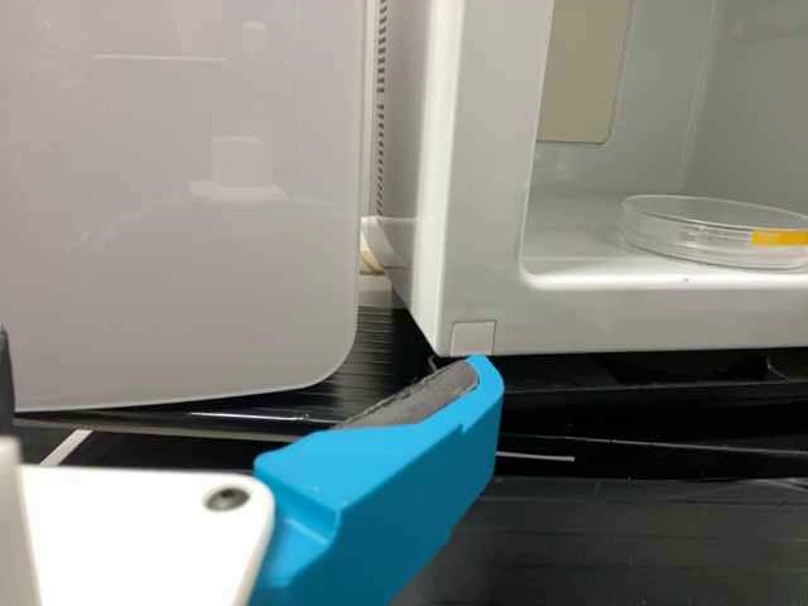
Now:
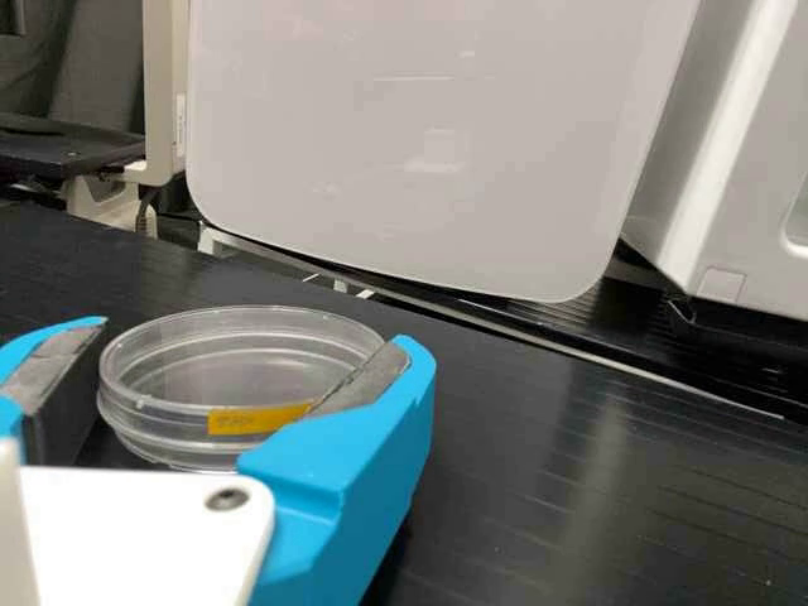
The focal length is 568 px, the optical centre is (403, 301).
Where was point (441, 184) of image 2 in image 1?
[119, 281]
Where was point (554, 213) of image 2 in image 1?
[276, 287]
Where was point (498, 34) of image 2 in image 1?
[128, 82]
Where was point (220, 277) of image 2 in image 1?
out of view
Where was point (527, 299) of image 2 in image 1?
[276, 391]
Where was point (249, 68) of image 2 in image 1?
out of view
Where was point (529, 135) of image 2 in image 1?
[214, 201]
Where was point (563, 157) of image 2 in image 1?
[265, 220]
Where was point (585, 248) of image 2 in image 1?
[324, 318]
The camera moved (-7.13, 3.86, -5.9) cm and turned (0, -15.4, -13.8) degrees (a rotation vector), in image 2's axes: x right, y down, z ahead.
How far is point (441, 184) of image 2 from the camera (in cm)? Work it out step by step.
In image 1: (119, 281)
Lens distortion: small
With the camera's turn undone = (119, 281) rotated by (0, 15.4, 13.8) degrees = (301, 239)
Disparity in x = 301 - 441 = -140 px
Pixels from centre = 301 - 403 = -102 px
Depth = (focal length × move right - pixels from centre × move ahead) / disparity = (568 × (-7.13) - (-102) × (-5.9)) / (-140) = (-4049.84 - 601.8) / (-140) = -4651.64 / (-140) = 33.2 cm
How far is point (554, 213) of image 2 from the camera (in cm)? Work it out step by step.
In image 1: (276, 287)
Lens distortion: small
With the camera's turn undone = (276, 287) rotated by (0, 15.4, 13.8) degrees = (436, 276)
Disparity in x = 436 - 554 = -118 px
Pixels from centre = 436 - 403 = 33 px
Depth = (focal length × move right - pixels from centre × move ahead) / disparity = (568 × (-7.13) - 33 × (-5.9)) / (-118) = (-4049.84 - (-194.7)) / (-118) = -3855.14 / (-118) = 32.7 cm
